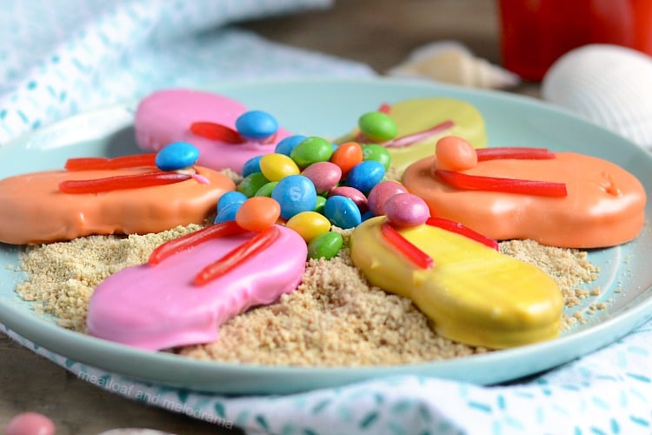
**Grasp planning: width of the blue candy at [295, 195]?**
0.5 inches

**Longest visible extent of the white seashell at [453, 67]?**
2.4 inches

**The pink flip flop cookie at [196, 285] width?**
1.2 inches

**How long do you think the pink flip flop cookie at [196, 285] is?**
2.5 inches

